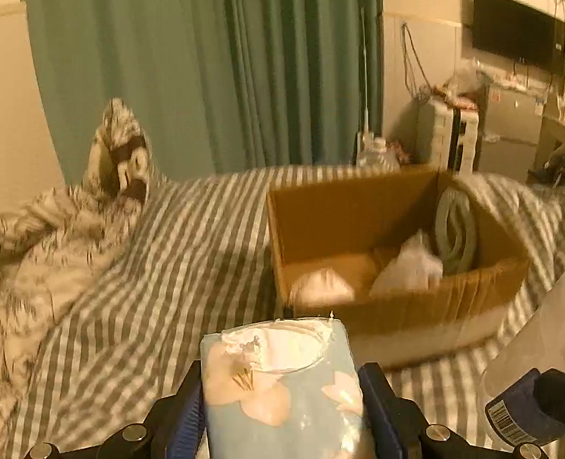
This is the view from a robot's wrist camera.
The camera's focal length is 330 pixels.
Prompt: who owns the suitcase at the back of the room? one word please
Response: unknown

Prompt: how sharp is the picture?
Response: a bit soft and grainy

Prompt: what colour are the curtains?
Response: dull green

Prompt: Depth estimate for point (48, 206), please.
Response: Approx. 422 millimeters

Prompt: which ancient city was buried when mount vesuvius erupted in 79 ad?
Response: pompeii was buried by the eruption, along with nearby herculaneum.

